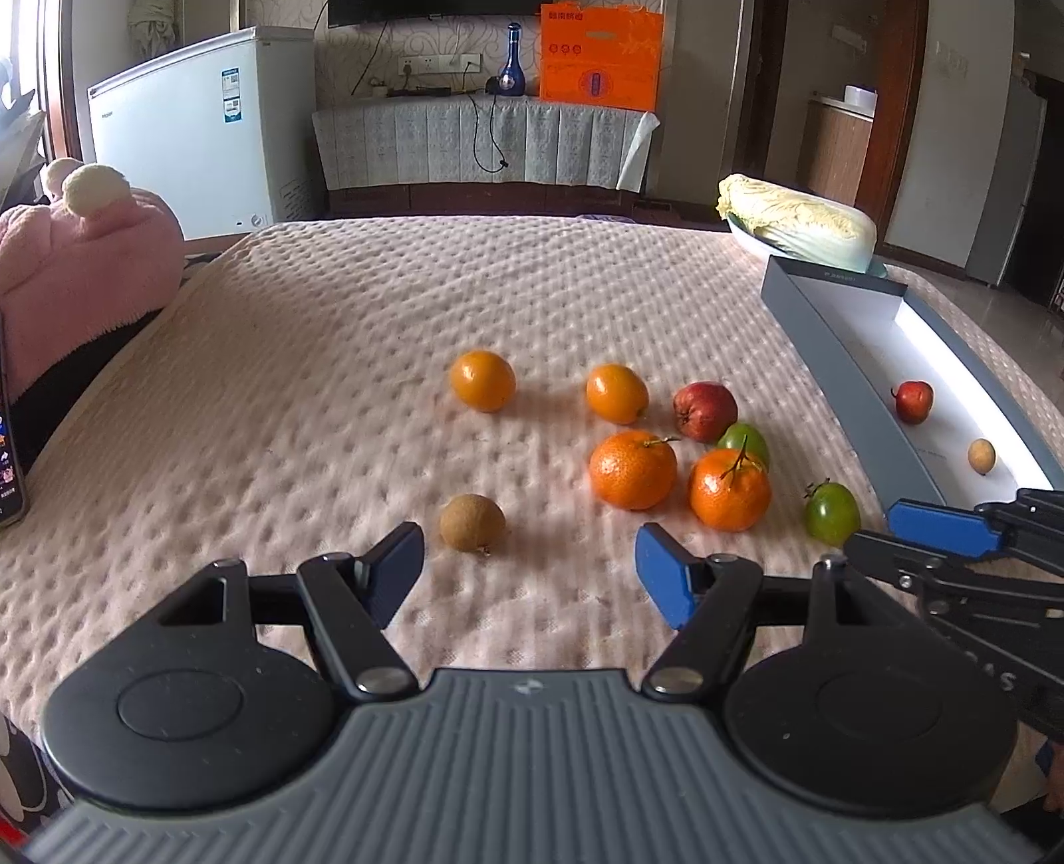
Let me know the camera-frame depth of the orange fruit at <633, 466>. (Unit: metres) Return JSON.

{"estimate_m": 0.212}

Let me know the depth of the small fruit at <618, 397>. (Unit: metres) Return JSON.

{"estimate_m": 0.260}

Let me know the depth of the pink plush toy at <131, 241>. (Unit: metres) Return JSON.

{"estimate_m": 0.282}

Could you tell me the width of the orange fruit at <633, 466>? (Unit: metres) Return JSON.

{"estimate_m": 0.040}

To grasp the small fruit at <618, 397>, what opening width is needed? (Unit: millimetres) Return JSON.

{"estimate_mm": 35}

